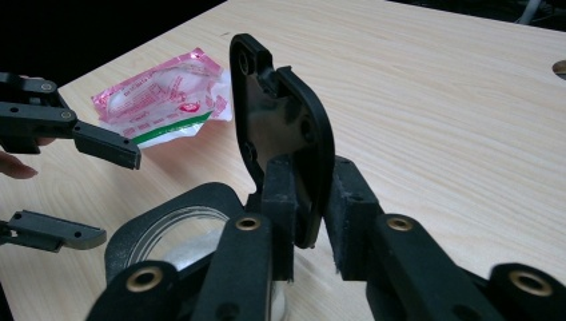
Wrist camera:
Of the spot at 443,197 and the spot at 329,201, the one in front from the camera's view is the spot at 329,201.
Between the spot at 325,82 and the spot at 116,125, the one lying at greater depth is the spot at 325,82.
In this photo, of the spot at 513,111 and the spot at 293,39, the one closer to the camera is the spot at 513,111.
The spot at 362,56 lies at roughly 38.0 centimetres from the camera.
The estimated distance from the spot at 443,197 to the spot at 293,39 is 31.2 centimetres.
